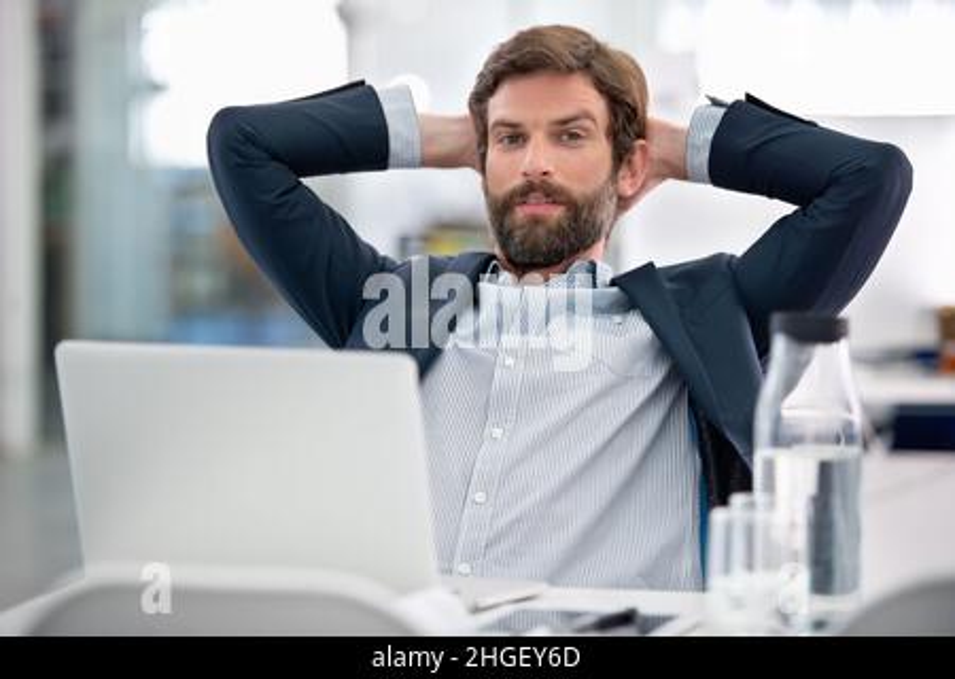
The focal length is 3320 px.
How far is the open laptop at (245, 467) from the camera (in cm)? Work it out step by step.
Edge pixels: (69, 459), (426, 471)
True size ≈ 30.1 cm
Size in the image = √((426 - 69)² + (471 - 459)²) = 357 px
Distance from the camera = focal length · true size / size in the image = 3320 · 30.1 / 357 = 279.9 cm
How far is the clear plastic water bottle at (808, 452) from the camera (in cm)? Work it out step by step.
Edge pixels: (808, 313), (808, 629)
True size ≈ 27.9 cm
Size in the image = 629 - 313 = 316 px
Distance from the camera = focal length · true size / size in the image = 3320 · 27.9 / 316 = 293.1 cm
